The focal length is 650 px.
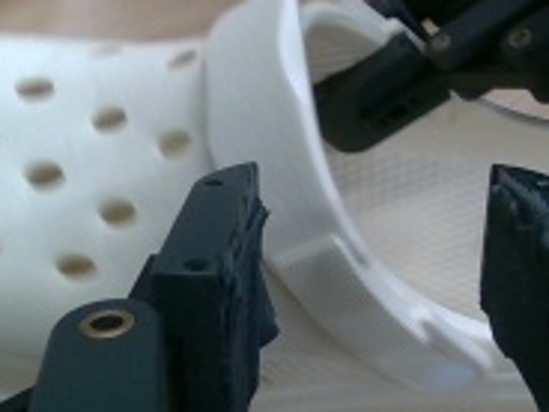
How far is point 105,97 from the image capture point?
0.173 meters

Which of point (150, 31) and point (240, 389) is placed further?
point (150, 31)

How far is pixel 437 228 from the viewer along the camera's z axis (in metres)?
0.222

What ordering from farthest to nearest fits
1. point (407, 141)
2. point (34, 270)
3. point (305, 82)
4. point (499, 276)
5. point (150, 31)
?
1. point (150, 31)
2. point (407, 141)
3. point (34, 270)
4. point (305, 82)
5. point (499, 276)

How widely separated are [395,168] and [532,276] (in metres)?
0.134

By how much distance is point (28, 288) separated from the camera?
15.8 cm

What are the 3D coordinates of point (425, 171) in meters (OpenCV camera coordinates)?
(0.052, -0.012, 0.220)

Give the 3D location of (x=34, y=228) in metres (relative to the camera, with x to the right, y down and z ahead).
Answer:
(-0.058, 0.006, 0.162)

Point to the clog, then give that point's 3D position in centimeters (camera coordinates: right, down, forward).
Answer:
(19, 192), at (-6.3, -0.3, 16.4)

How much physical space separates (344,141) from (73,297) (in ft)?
0.275

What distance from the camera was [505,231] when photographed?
0.096 meters

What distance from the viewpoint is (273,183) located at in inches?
5.46

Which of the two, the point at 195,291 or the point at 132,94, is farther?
the point at 132,94

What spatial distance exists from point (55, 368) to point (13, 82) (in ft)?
0.422

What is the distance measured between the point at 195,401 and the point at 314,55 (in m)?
0.111

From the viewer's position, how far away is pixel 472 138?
21.5 cm

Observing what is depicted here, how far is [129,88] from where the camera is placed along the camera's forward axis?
173mm

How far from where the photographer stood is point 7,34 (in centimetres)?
26.1

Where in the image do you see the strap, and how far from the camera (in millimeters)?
(275, 150), 137 millimeters
